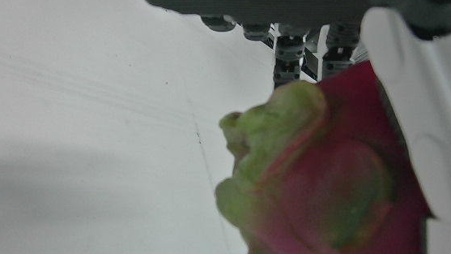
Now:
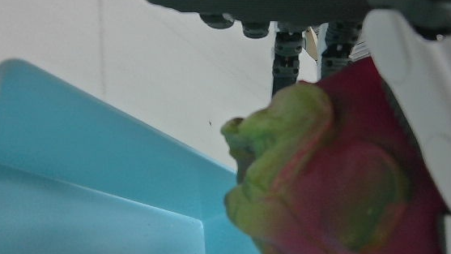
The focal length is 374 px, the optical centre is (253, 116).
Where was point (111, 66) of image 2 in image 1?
hidden
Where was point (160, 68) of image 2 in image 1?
hidden
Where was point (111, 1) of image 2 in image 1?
[207, 145]
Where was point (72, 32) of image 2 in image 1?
[195, 187]
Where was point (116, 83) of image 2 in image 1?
hidden
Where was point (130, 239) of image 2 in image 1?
out of view
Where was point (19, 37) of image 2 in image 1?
[172, 210]
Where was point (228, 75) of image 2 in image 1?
hidden
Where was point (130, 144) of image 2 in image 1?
out of view
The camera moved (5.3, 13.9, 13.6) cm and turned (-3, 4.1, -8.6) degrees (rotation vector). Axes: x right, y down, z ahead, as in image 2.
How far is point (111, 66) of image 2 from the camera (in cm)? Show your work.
In image 1: hidden, so can't triangulate
Depth by eye ≈ 40.8 cm
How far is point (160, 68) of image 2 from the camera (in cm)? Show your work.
In image 1: hidden, so can't triangulate
Depth by eye ≈ 49.3 cm
